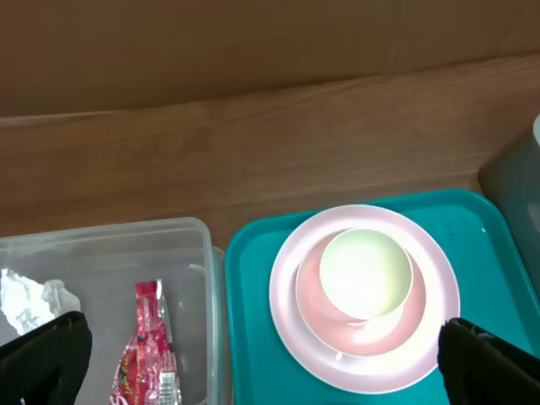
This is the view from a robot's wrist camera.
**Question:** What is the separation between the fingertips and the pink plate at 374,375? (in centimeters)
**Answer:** 29.7 centimetres

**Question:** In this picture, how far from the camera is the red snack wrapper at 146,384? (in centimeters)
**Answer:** 35.7 centimetres

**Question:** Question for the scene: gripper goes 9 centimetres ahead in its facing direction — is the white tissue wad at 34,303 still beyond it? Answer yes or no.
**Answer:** yes

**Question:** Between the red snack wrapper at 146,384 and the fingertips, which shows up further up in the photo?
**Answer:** the fingertips

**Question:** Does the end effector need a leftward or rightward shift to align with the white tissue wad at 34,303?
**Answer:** left

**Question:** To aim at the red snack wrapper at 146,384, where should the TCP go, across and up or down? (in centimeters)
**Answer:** left: 11.8 centimetres / down: 24.5 centimetres

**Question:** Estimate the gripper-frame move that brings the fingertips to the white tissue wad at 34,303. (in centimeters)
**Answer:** left: 23.2 centimetres / down: 17.6 centimetres / forward: 21.0 centimetres

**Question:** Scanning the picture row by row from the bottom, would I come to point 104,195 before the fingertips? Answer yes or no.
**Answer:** no

